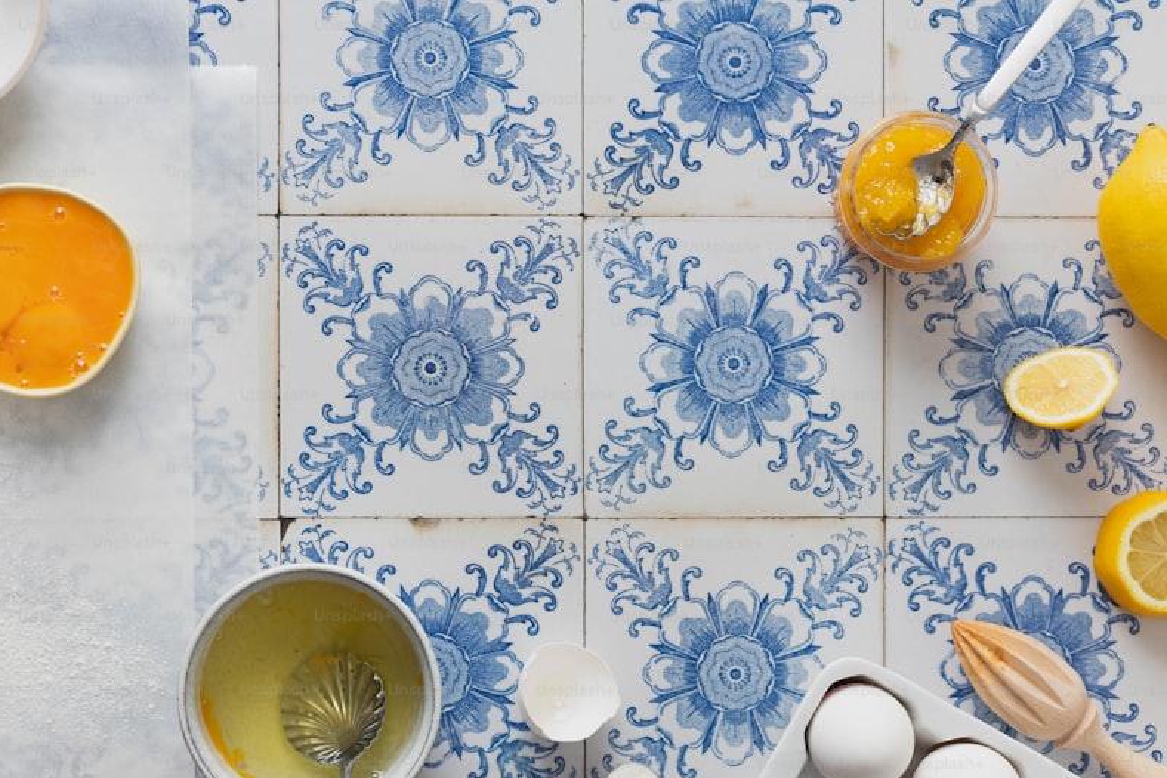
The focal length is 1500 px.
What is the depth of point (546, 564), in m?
0.672
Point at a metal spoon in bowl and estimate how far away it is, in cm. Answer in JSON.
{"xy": [340, 737], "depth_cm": 64.1}
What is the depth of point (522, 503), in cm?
67.2
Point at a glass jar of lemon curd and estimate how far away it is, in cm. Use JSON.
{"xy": [895, 193], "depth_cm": 65.4}
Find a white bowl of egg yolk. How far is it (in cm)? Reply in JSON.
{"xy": [264, 670], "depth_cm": 65.2}
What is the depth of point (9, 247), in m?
0.652
